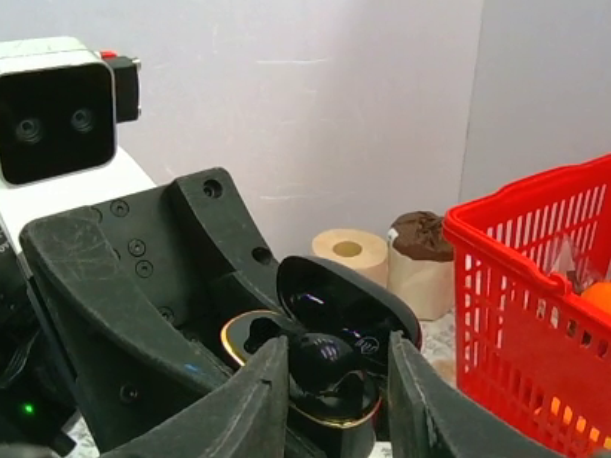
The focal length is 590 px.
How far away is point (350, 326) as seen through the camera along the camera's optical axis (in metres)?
0.16

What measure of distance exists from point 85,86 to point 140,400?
105 millimetres

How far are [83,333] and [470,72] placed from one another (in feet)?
2.83

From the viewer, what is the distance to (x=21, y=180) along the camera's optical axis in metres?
0.20

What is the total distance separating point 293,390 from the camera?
14.7cm

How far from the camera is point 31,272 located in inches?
7.35

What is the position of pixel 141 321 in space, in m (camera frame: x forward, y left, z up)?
(0.173, 0.048, -0.027)

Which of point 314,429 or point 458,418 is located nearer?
point 458,418

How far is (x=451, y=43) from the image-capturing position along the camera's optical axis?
884 mm

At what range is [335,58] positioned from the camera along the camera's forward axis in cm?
80.6

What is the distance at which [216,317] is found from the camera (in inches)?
8.14

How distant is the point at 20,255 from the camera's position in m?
0.20

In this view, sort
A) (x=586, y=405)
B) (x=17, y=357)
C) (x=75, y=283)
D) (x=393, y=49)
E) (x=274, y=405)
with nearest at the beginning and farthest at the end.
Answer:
1. (x=274, y=405)
2. (x=75, y=283)
3. (x=17, y=357)
4. (x=586, y=405)
5. (x=393, y=49)

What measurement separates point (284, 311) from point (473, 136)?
858 millimetres

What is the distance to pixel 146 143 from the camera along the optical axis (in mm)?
738

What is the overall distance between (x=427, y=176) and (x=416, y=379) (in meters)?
0.90

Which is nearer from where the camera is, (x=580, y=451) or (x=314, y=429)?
(x=314, y=429)

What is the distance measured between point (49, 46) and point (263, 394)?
15.4 cm

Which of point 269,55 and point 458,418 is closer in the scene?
point 458,418

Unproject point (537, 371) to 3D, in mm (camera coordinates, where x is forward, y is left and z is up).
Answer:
(546, -226, -138)

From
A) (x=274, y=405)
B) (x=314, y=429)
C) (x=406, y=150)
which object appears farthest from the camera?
(x=406, y=150)

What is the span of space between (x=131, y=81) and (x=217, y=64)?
532 millimetres

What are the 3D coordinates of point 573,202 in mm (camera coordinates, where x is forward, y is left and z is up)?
(693, -325, 32)
